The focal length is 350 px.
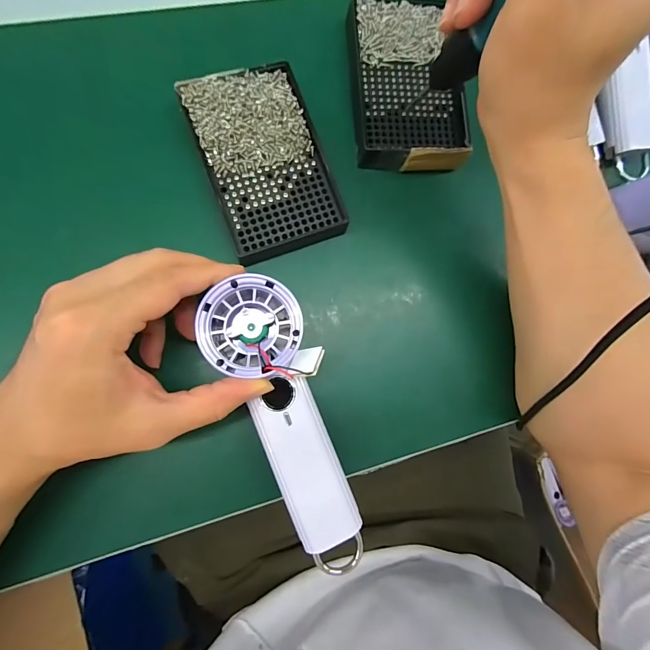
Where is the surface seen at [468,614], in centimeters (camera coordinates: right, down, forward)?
(10.7, 21.7, 26.6)

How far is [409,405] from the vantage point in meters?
0.292

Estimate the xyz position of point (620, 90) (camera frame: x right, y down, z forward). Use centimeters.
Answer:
(25.7, -20.5, 30.9)

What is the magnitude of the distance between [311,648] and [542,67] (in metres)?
0.415

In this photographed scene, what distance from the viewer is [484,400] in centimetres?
29.3

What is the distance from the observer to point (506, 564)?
374 millimetres

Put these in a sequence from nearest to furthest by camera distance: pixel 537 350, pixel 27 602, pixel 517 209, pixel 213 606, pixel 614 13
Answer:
pixel 614 13 < pixel 517 209 < pixel 537 350 < pixel 27 602 < pixel 213 606

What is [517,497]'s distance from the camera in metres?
0.467

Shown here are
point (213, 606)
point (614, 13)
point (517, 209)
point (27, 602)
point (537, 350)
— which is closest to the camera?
point (614, 13)

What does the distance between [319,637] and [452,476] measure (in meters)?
0.216

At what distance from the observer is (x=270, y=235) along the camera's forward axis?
26.4cm

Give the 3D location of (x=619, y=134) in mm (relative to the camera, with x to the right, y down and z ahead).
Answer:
(257, -167, 310)

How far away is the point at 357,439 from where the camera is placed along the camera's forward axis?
0.273 metres

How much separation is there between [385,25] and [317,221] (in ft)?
0.574

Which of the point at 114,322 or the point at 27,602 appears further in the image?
the point at 27,602

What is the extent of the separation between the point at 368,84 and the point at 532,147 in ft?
0.516

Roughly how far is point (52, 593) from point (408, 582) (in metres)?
0.329

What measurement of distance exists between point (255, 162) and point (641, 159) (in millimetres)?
343

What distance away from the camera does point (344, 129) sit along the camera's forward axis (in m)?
0.302

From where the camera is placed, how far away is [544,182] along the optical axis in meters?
0.198

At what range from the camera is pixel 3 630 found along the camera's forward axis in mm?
303

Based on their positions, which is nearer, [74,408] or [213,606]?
[74,408]

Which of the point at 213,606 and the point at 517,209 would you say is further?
the point at 213,606
